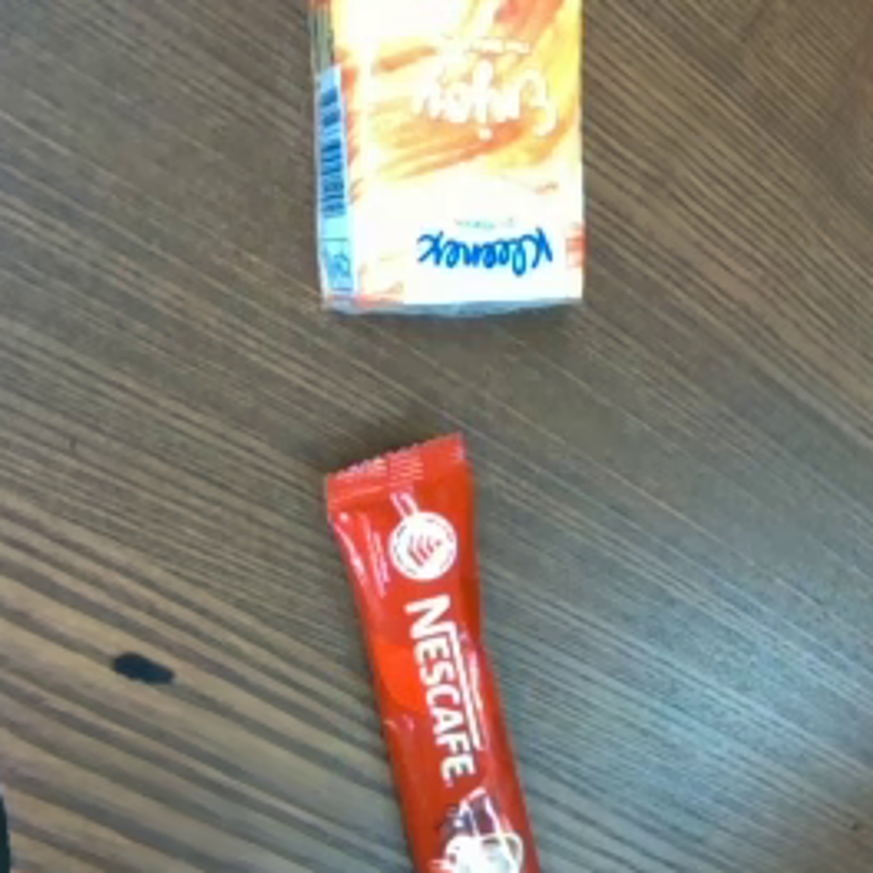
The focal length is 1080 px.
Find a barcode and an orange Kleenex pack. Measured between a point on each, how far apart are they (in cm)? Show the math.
Barcode: pixel (335, 269), depth ≈ 22.0 cm
Orange Kleenex pack: pixel (448, 11), depth ≈ 21.2 cm
Difference across the image ≈ 5.5 cm
Depth difference = 22.0 - 21.2 = 0.8 cm
Distance = √(difference across the image² + depth difference²) = √(5.5² + 0.8²) = 5.6 cm
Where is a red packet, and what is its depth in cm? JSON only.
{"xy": [395, 497], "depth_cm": 23.9}
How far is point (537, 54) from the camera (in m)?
0.220
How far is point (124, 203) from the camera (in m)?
0.216
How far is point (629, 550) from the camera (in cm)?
27.9
